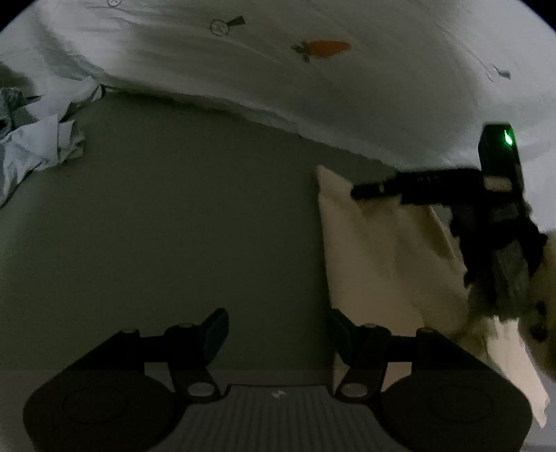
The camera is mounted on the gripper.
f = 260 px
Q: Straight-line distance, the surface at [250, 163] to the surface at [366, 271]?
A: Estimated: 17.8 cm.
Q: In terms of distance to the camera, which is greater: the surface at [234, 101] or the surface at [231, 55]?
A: It's the surface at [234, 101].
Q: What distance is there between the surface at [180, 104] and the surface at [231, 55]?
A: The distance is about 10.8 cm.
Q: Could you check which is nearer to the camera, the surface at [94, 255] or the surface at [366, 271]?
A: Looks like the surface at [94, 255].
